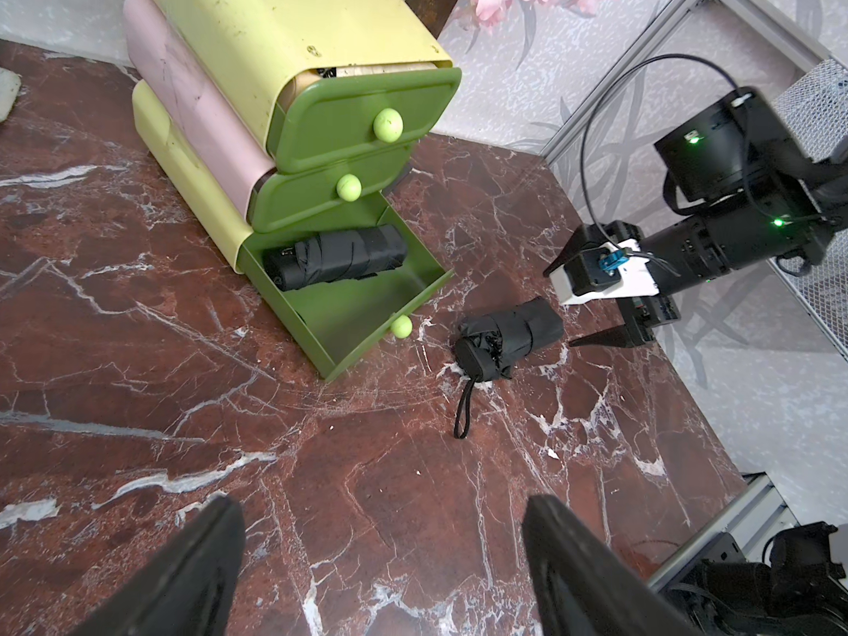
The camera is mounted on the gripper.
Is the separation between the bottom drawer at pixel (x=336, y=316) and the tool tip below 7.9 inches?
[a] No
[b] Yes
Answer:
a
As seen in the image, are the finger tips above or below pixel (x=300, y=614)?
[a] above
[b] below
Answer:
a
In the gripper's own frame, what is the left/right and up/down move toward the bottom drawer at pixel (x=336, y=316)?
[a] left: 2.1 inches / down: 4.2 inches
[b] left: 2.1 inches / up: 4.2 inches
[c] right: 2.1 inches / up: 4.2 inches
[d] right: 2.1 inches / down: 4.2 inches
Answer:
a
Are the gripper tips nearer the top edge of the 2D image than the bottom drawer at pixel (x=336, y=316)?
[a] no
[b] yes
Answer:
a
